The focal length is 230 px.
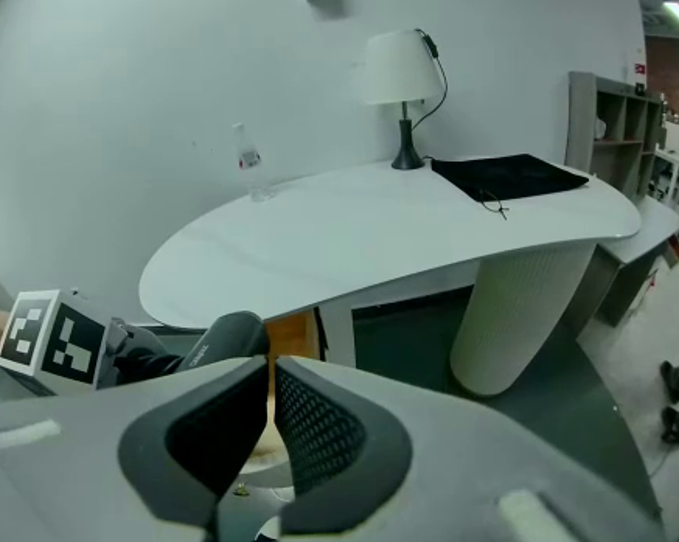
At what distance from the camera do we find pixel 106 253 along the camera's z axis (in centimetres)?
77.1

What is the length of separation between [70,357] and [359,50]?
2.859 feet

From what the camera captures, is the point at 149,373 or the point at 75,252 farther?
the point at 75,252

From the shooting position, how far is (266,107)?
585mm

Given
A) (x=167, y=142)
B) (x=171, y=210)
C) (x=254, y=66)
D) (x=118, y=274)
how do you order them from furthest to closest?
(x=118, y=274)
(x=171, y=210)
(x=167, y=142)
(x=254, y=66)

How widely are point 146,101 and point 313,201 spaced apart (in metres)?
0.661

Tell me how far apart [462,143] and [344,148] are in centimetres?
40.5

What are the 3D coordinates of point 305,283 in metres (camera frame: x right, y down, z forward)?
(-0.049, 0.019, 0.341)

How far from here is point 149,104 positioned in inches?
19.04

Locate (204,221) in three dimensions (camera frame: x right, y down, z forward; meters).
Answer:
(-0.388, -0.142, 0.594)

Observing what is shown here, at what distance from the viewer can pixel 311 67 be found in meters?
0.540

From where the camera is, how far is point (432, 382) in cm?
93.8

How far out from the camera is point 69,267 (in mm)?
770

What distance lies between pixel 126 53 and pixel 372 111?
0.836 m

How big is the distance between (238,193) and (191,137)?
251mm

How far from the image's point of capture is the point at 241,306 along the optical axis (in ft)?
1.037

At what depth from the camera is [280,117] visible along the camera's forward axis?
0.610 m

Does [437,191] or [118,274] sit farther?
[118,274]

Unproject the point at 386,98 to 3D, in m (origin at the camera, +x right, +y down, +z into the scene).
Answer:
(0.131, -0.399, 0.486)

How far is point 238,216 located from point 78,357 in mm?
533

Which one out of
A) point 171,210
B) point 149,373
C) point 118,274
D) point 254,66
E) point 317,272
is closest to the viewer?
point 149,373

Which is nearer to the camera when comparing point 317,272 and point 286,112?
point 317,272

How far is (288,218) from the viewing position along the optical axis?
520 mm
